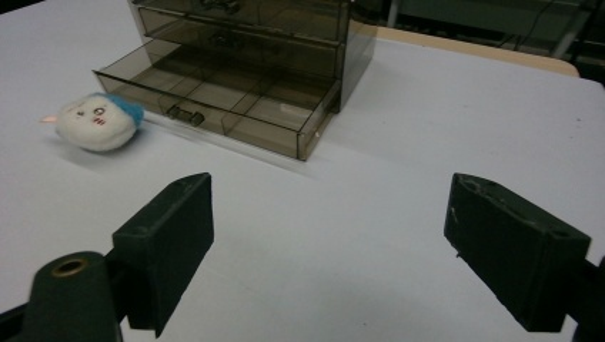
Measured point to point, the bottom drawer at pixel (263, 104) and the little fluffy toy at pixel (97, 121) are 0.14 m apart.
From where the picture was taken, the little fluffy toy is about 0.24 m away.
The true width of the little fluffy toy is 0.06 m.
